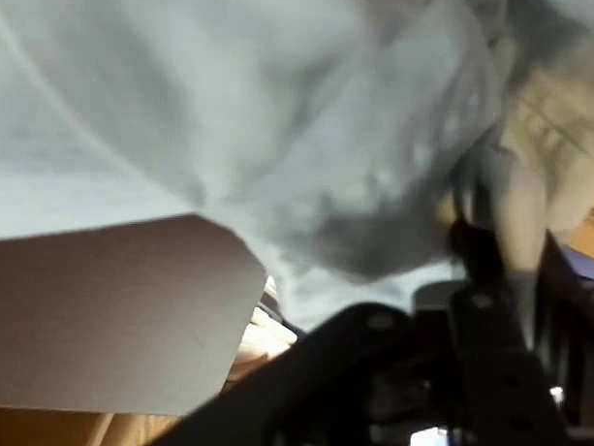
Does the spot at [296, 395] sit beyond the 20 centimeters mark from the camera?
nope

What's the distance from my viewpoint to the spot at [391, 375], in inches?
4.6 inches

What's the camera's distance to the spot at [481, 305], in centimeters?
12.3 centimeters

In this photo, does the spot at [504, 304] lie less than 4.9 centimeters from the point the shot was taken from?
nope

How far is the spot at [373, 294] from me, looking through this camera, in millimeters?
158 millimeters

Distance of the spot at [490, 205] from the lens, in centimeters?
14.2 centimeters

